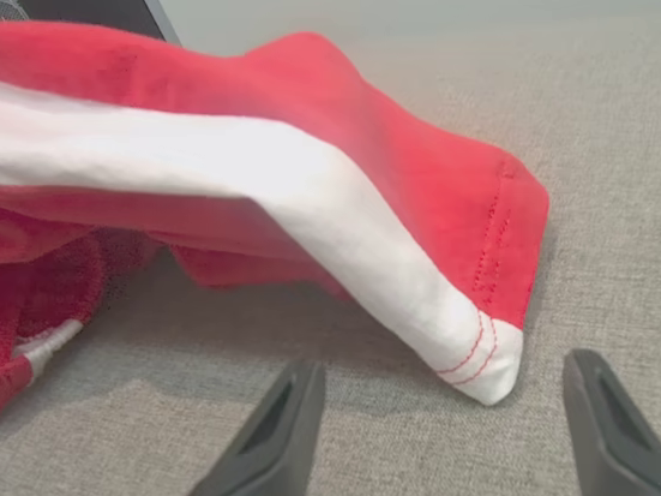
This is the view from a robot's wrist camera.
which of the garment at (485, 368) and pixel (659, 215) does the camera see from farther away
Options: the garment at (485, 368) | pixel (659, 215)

pixel (659, 215)

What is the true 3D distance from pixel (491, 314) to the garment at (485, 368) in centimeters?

1.5 centimeters

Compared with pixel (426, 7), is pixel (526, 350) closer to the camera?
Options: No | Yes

Yes

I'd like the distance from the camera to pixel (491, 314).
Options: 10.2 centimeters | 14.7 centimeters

14.7 centimeters

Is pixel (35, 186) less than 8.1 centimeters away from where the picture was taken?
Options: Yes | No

No

